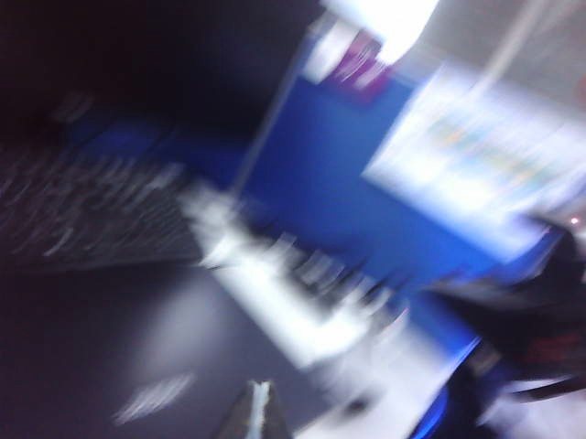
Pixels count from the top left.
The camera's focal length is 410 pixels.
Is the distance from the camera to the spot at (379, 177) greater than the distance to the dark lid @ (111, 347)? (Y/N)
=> Y
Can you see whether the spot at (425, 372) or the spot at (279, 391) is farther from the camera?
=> The spot at (425, 372) is deeper.
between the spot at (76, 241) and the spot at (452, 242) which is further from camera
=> the spot at (452, 242)
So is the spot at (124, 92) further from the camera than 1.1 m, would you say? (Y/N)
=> N
